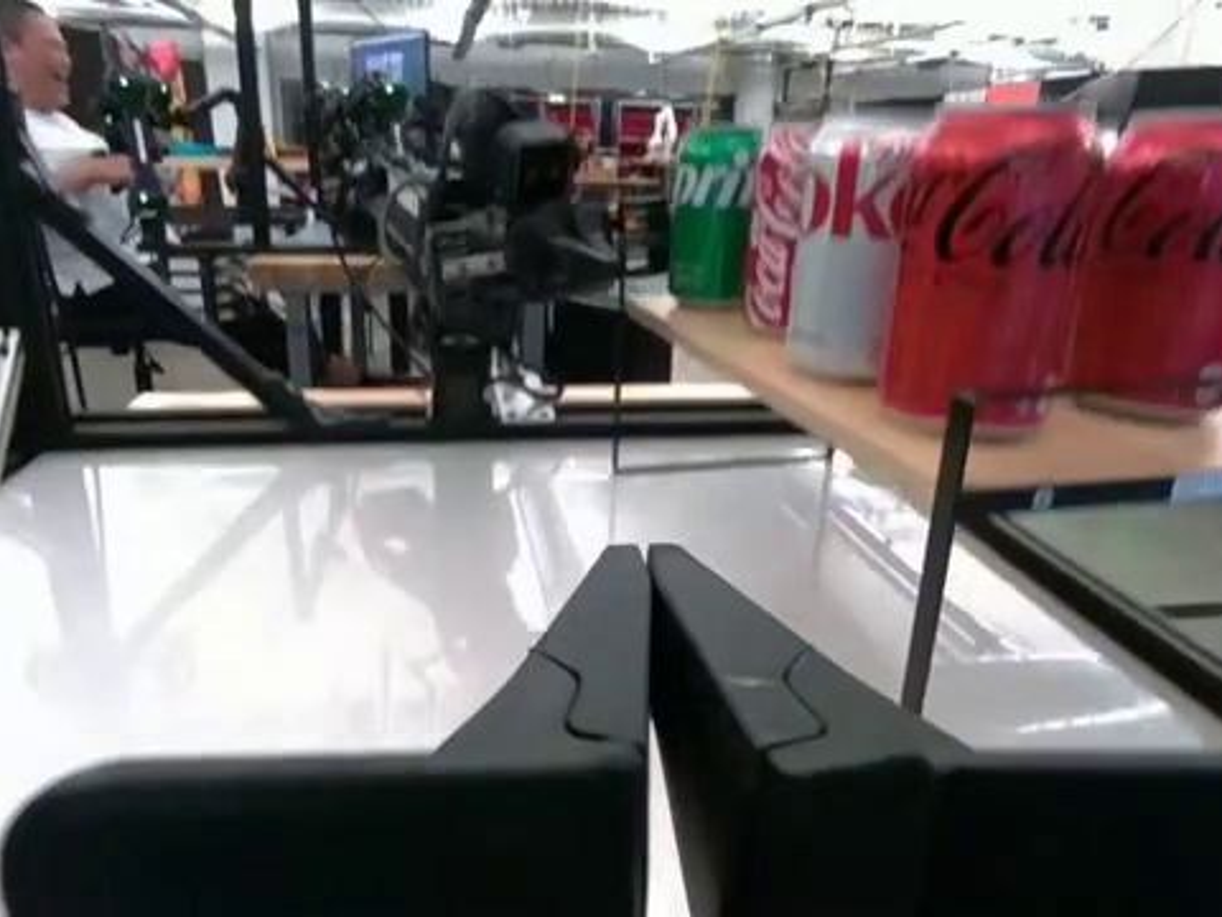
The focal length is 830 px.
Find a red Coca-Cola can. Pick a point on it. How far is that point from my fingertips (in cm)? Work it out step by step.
Where the fingertips would meet: pixel (645, 603), depth ≈ 10.9 cm
Red Coca-Cola can: pixel (1197, 187), depth ≈ 31.5 cm
Ahead = object depth - fingertip depth = 31.5 - 10.9 = 20.6 cm
Right of the fingertips ≈ 23.3 cm
Down from the fingertips ≈ -12.4 cm
Distance = sqrt(ahead^2 + right^2 + down^2) = sqrt(20.6^2 + 23.3^2 + (-12.4)^2) = 33.5 cm
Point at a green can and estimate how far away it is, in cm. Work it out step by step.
Location: (711, 194)
Edge pixels: (701, 304), (720, 126)
Span in pixels = sqrt((720 - 701)^2 + (304 - 126)^2) = 179 px
Real span ≈ 11.7 cm
Distance from the camera = focal length * real span / span in pixels = 830 * 11.7 / 179 = 54.3 cm
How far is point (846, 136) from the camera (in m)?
0.372
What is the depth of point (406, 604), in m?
0.494
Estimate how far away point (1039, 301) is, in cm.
29.8
